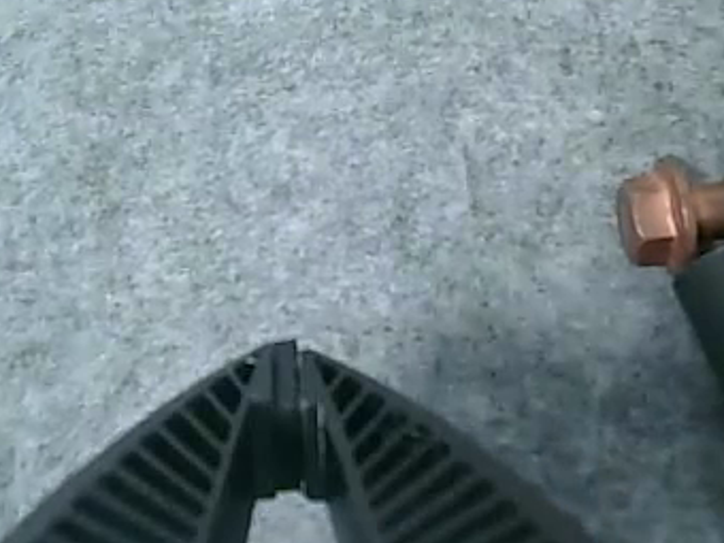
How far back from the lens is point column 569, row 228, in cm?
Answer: 17.8 cm.
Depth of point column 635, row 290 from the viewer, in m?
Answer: 0.171 m.
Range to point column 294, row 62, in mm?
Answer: 204 mm.
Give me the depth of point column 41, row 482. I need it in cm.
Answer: 18.0 cm.
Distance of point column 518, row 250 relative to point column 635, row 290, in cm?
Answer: 2.2 cm.
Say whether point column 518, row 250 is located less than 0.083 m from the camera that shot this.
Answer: No.
